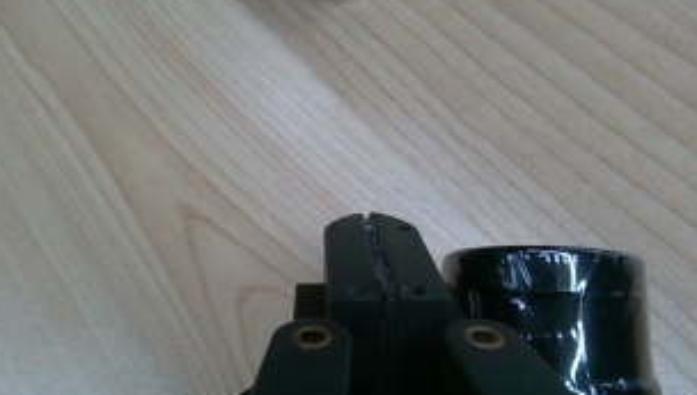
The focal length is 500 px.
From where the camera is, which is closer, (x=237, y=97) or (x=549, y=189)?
(x=549, y=189)

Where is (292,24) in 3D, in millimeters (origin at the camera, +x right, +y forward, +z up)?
(-18, 163, 55)

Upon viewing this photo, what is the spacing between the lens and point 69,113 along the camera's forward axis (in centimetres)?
15.9

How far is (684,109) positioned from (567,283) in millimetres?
91

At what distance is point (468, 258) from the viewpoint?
3.42 inches

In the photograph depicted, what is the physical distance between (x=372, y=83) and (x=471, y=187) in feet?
0.141

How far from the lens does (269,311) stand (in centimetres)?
12.8

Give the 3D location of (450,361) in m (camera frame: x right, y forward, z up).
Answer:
(0.014, 0.066, -0.022)

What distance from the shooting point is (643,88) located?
0.466ft

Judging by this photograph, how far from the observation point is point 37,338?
131 millimetres

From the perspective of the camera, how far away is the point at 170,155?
149mm

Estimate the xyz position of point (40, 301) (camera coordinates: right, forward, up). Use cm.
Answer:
(-8.7, 13.5, -2.9)

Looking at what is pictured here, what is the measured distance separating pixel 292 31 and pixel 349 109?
0.035 metres

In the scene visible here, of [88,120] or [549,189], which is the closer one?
[549,189]

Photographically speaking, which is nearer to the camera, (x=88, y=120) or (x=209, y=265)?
(x=209, y=265)

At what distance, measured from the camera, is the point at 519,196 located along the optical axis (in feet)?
0.438

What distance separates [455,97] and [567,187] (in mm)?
40

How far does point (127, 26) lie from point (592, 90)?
0.149 metres

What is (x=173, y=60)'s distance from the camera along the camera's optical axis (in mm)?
162

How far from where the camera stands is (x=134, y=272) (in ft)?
0.445

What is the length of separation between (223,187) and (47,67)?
82mm
